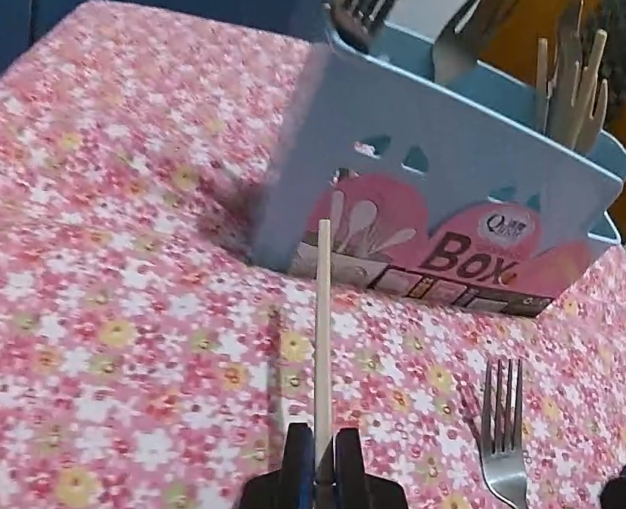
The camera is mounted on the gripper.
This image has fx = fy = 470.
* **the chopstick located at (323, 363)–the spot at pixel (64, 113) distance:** 0.216 m
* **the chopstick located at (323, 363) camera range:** 0.134 m
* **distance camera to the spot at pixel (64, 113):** 0.238 m
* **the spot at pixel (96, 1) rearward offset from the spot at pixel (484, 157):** 0.223 m
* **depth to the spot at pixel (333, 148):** 0.176 m
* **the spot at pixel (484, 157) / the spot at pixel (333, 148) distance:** 0.059 m
